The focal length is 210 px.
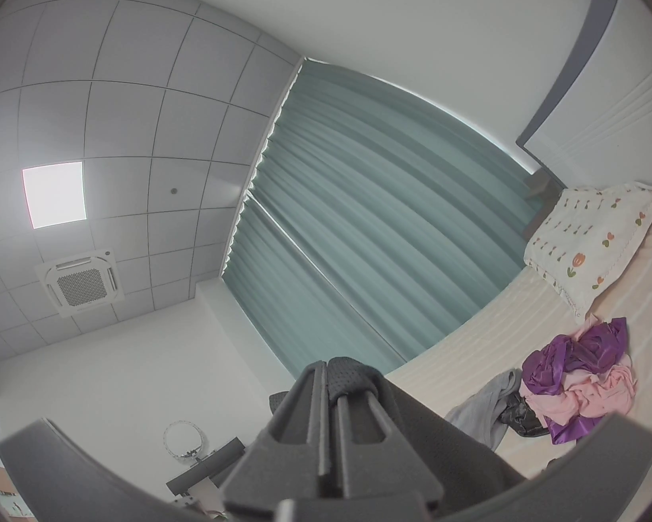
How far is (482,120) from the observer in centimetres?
86.8

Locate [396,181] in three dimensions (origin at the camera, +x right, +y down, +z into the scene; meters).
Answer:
(0.536, -0.598, 1.447)

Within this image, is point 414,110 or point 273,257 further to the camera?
point 273,257

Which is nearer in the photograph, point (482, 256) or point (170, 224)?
point (482, 256)

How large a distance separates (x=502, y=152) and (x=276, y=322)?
2898mm

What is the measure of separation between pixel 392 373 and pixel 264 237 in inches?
77.99

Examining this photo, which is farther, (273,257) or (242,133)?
(273,257)

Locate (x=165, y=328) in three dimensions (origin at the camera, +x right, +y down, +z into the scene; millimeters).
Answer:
(-2403, 1024, 2520)

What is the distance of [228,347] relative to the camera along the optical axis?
2.70 m

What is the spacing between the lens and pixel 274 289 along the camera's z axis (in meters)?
2.52

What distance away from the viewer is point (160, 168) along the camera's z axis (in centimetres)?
147.8

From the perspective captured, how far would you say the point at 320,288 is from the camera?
2.09 meters

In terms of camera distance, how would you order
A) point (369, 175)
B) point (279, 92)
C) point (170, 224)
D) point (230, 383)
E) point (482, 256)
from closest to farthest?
point (482, 256)
point (369, 175)
point (279, 92)
point (170, 224)
point (230, 383)

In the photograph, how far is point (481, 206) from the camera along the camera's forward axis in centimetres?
115.7

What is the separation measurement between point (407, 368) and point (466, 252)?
89.7 centimetres

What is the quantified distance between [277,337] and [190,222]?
1.88 metres

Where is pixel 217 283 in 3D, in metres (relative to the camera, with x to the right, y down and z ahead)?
(-1.805, 0.385, 3.182)

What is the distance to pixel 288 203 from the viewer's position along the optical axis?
2103 millimetres

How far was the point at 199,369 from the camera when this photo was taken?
2.39 meters

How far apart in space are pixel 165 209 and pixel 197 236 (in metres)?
0.64

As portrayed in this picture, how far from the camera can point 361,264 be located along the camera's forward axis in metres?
1.77

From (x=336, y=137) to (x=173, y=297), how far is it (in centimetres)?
319.3

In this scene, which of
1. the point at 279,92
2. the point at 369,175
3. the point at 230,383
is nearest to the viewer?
the point at 369,175
